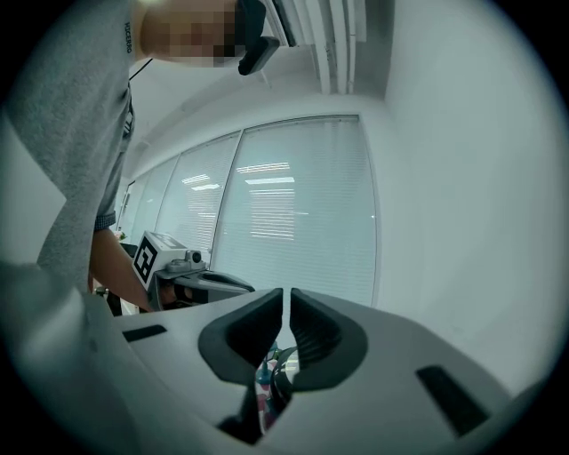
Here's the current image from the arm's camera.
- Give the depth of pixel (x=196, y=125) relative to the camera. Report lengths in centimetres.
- 153 centimetres
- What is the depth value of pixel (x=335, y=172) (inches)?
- 31 inches
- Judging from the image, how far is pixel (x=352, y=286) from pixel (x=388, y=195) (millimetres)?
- 555 millimetres
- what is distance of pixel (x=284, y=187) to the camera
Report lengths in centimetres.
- 87 centimetres
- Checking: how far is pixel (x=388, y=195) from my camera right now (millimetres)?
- 657 millimetres
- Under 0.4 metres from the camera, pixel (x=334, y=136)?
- no
